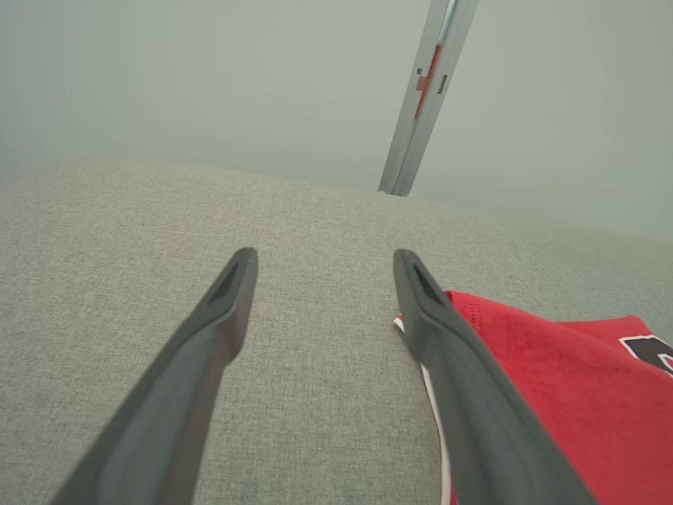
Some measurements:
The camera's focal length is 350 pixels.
The depth at the point at (624, 229) is 87.5 centimeters.
The 3D distance between the point at (434, 233) and the point at (443, 188) comes to 45.2 centimeters.
Measured from the camera, the point at (626, 96) is 68.9 centimeters away.
Along the optical axis, the point at (434, 233) is offset behind the point at (207, 372) by 31.9 centimeters.
